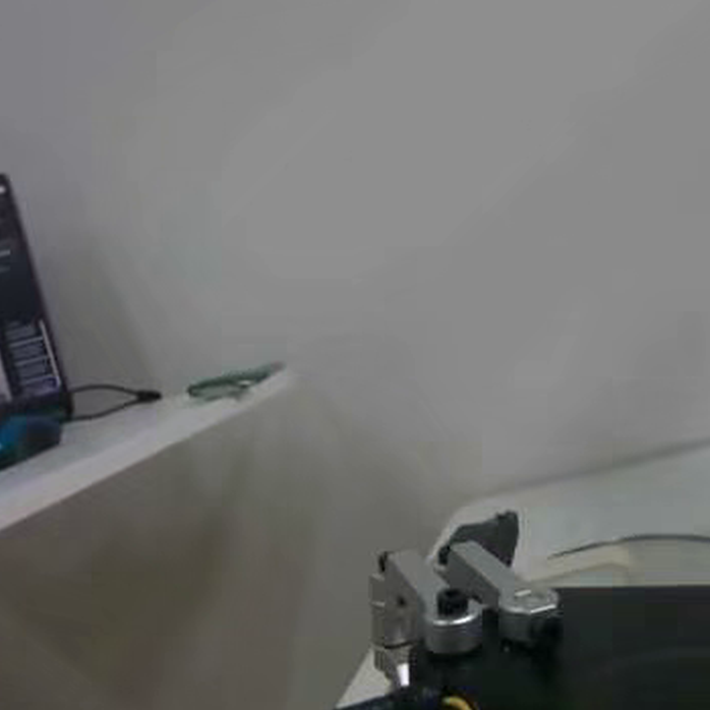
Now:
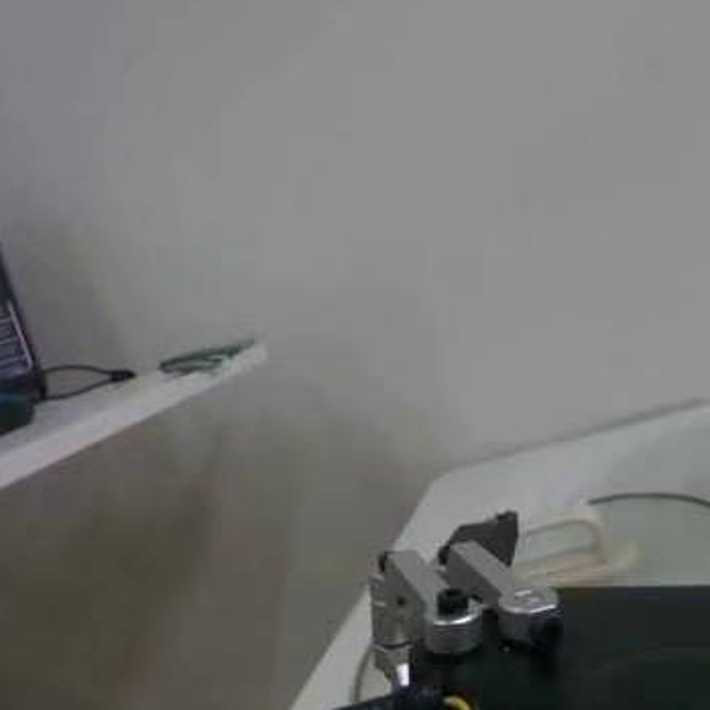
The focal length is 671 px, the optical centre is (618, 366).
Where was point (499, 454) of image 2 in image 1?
[521, 485]
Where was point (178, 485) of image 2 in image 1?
[197, 507]
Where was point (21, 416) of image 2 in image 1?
[48, 437]
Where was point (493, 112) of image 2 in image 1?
[526, 143]
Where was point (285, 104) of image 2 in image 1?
[320, 131]
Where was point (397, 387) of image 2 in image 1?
[421, 415]
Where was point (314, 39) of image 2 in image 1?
[351, 68]
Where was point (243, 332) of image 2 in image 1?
[270, 356]
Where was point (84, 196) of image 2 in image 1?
[119, 218]
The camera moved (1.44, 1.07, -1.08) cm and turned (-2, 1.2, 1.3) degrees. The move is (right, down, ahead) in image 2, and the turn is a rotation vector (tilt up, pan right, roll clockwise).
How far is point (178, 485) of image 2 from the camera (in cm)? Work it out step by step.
Match in image 1: (197, 507)
Lens distortion: small
Corrected for the turn = (197, 507) rotated by (2, -1.2, -1.3) degrees = (183, 494)
Parallax in y = 494 − 485 = 9 px, too small to triangulate
Depth by eye ≈ 80.4 cm
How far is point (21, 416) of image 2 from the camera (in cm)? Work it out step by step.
Match in image 1: (48, 437)
Lens distortion: too large to triangulate
Depth by eye ≈ 50.7 cm
